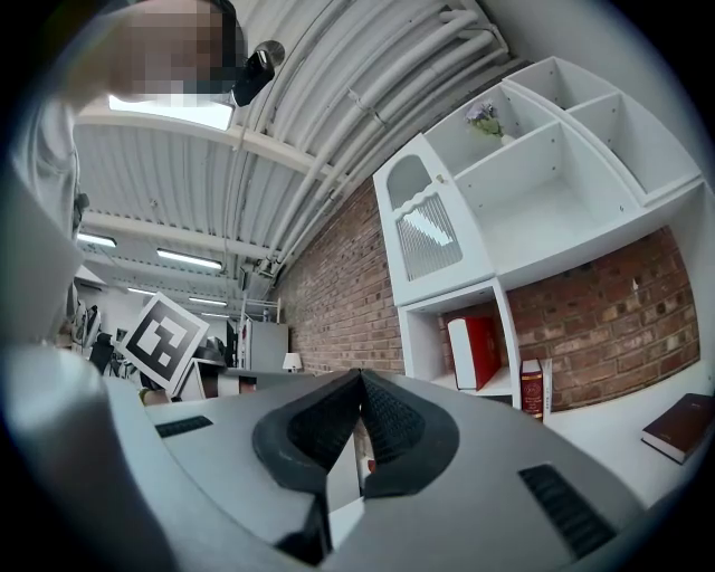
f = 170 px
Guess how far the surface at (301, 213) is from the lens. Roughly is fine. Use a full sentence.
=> Measured from the camera, the surface at (301, 213) is 2.0 meters away.
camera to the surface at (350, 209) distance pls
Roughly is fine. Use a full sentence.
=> The range from the camera to the surface at (350, 209) is 1.5 meters.
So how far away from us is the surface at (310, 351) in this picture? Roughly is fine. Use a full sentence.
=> The surface at (310, 351) is at a depth of 1.7 meters.
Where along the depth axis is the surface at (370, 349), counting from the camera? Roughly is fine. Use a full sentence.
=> From the viewpoint of this photo, the surface at (370, 349) is 1.0 meters away.
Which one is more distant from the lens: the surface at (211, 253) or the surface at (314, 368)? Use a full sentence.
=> Of the pair the surface at (211, 253) and the surface at (314, 368), the one farther out is the surface at (211, 253).
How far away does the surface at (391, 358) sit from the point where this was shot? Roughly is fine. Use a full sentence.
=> The camera is separated from the surface at (391, 358) by 0.9 meters.
